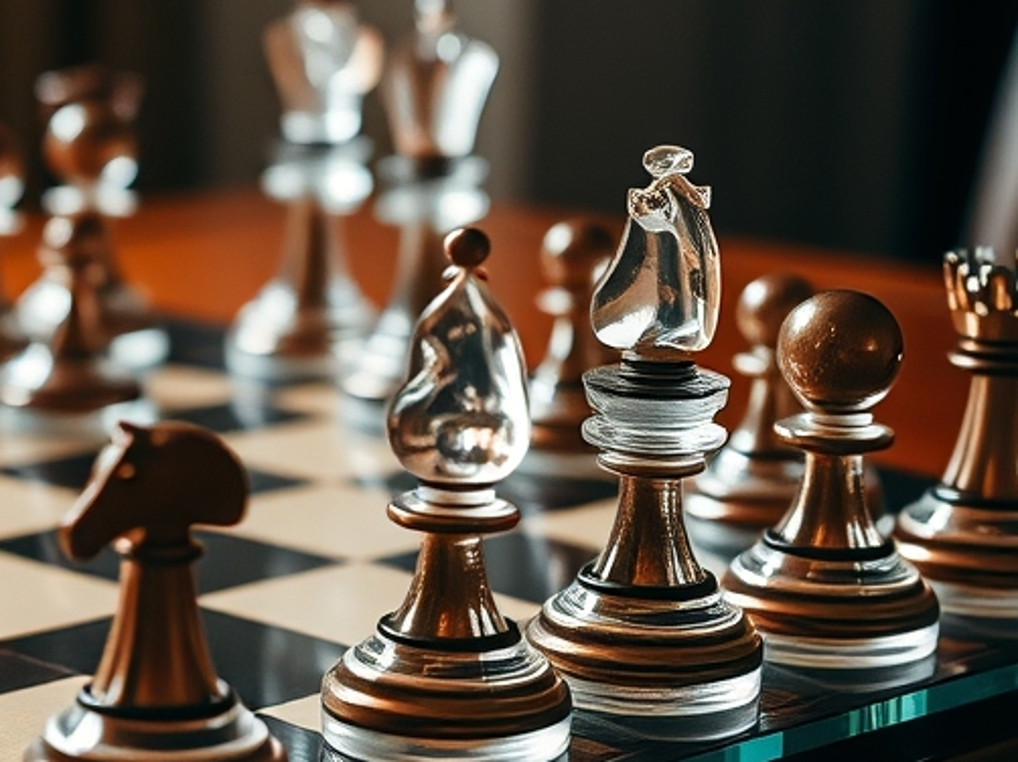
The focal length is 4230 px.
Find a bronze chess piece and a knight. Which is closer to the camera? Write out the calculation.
Bronze chess piece: at (651, 452), depth ≈ 71.2 cm
Knight: at (157, 673), depth ≈ 64.6 cm
Depths: 64.6 < 71.2
Answer: knight
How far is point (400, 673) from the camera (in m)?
0.679
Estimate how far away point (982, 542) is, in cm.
76.4
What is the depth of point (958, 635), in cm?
74.9
